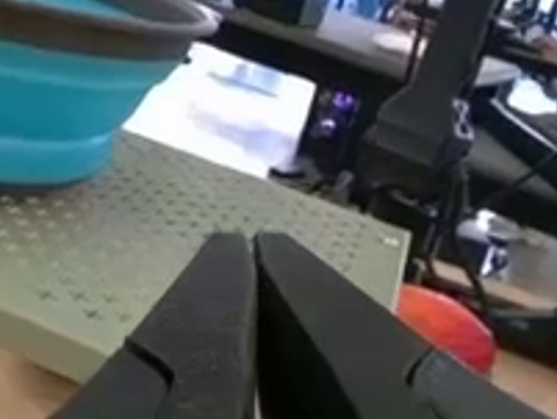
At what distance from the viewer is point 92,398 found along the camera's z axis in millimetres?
67

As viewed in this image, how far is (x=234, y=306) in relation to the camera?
86 millimetres

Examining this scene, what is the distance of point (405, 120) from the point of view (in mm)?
768

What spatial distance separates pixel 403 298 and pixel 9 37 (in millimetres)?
460

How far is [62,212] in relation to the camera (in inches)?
13.12

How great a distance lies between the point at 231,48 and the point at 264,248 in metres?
1.214

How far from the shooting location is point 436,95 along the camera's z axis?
757 millimetres

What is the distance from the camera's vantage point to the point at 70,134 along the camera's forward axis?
1.055 ft

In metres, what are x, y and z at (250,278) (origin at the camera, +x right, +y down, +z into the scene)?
(-0.003, 0.007, 0.093)

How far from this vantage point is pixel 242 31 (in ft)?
4.193

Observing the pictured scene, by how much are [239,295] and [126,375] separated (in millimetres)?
20

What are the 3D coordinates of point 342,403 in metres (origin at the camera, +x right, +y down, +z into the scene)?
(0.005, 0.015, 0.072)

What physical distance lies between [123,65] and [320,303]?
236 mm

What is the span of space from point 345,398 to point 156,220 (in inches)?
11.45

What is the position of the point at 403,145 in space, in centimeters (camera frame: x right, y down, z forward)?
(10.1, -5.5, 77.0)

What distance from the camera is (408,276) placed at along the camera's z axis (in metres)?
0.820

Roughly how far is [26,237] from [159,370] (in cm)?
24.2

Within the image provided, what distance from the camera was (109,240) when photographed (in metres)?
0.322
